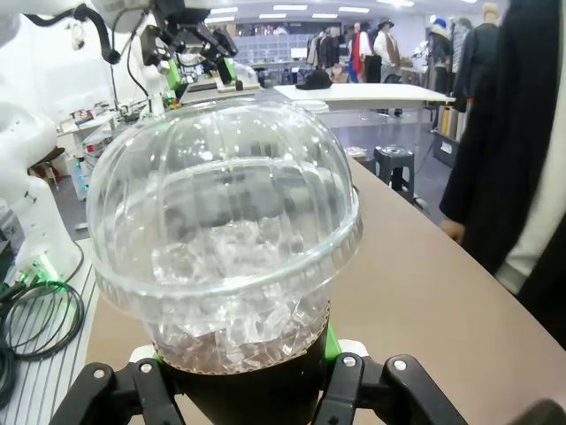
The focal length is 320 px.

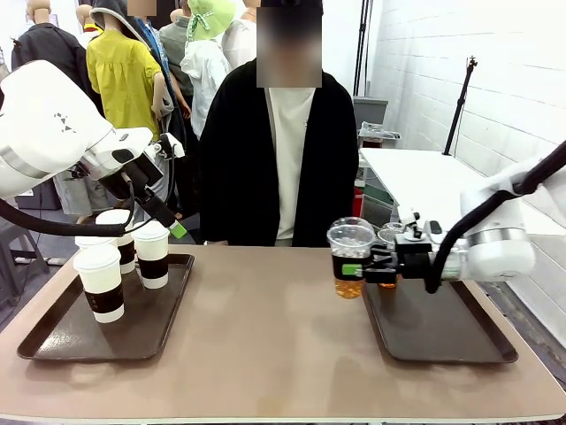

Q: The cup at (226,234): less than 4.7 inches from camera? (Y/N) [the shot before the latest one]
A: Y
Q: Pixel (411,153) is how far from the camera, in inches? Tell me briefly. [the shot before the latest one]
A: Somewhere near 87.4 inches.
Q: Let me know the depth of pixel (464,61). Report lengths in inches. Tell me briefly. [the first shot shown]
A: It's roughly 82.9 inches from the lens.
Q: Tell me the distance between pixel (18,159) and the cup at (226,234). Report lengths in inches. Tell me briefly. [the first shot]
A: ~28.3 inches
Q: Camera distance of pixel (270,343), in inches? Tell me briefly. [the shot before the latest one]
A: Estimated at 3.2 inches.
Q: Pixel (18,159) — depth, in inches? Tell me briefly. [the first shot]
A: Maybe 20.0 inches.
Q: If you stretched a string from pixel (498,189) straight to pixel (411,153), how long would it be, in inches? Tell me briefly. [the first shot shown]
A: Roughly 74.4 inches in a straight line.
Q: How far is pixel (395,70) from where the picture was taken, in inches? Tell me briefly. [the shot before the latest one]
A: Roughly 176.1 inches.
